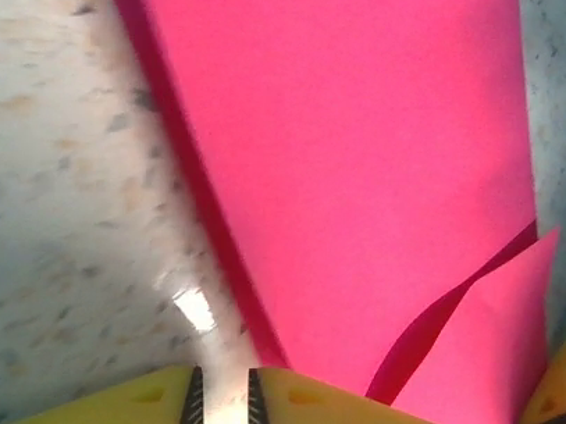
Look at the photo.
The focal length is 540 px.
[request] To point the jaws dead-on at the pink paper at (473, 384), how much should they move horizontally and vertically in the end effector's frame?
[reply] 6.8 centimeters to the right and 4.0 centimeters down
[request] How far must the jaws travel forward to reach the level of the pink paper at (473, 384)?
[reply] about 4.2 centimeters
